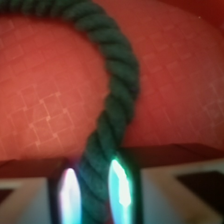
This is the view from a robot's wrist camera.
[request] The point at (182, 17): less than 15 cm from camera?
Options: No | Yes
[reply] Yes
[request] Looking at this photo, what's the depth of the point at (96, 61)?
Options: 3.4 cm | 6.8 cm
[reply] 6.8 cm
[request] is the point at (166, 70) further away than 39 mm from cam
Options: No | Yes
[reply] Yes
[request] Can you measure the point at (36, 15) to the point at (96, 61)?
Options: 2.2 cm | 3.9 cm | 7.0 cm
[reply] 3.9 cm
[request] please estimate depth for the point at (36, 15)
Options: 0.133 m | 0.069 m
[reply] 0.069 m
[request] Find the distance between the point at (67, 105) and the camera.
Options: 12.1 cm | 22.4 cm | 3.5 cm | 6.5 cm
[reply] 6.5 cm
